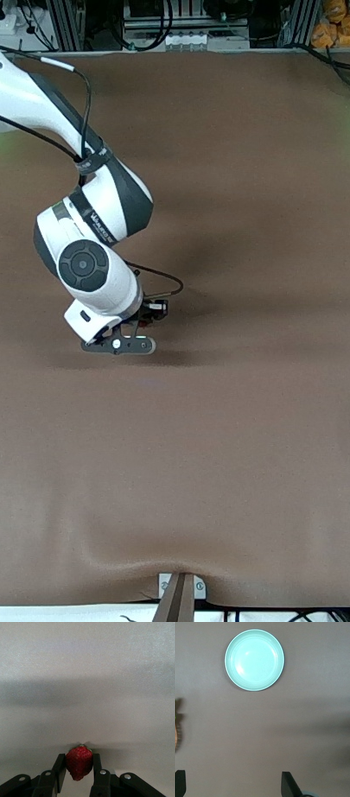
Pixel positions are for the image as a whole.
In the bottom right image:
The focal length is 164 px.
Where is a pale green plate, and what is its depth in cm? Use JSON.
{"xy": [253, 660], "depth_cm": 56.4}
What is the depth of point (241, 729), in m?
0.618
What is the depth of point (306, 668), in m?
0.567
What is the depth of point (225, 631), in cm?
55.4
